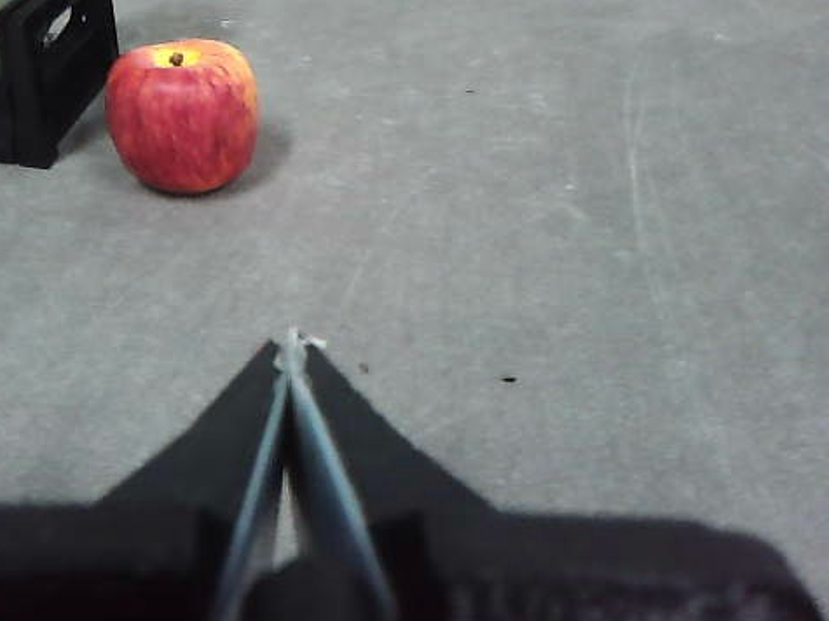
Can you tell whether the apple at [184, 114] is broader than 30 mm? Return a boolean. Answer: true
How far do you reckon the apple at [184, 114] is from the rack at [49, 58] in mm? Answer: Looks like 97 mm.
What's the distance from my viewpoint to the rack at [49, 58] in mm? Answer: 397 mm or so.
